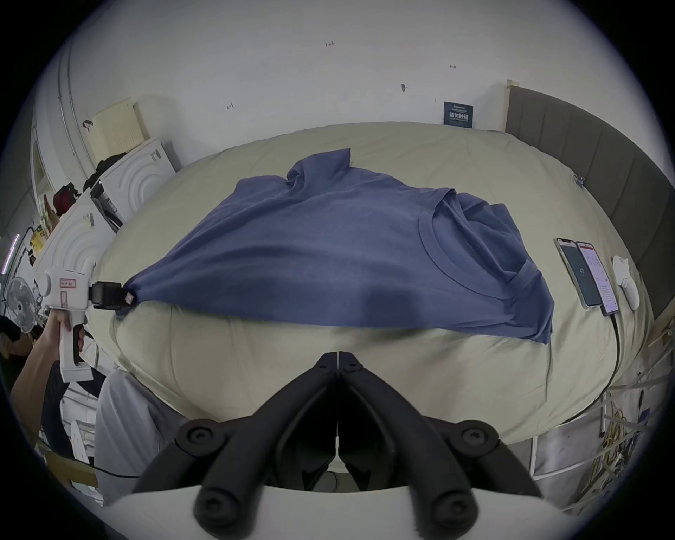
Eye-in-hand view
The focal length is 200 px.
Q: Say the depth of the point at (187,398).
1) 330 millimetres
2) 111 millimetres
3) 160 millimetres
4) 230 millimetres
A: 3
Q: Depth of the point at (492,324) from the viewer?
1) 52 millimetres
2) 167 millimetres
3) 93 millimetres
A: 2
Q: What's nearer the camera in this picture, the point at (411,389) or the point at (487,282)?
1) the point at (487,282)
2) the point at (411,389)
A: 2
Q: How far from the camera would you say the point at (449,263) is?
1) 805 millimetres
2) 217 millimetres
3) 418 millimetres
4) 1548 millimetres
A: 2
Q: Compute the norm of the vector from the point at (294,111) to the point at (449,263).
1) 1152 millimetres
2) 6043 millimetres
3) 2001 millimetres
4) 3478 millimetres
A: 1
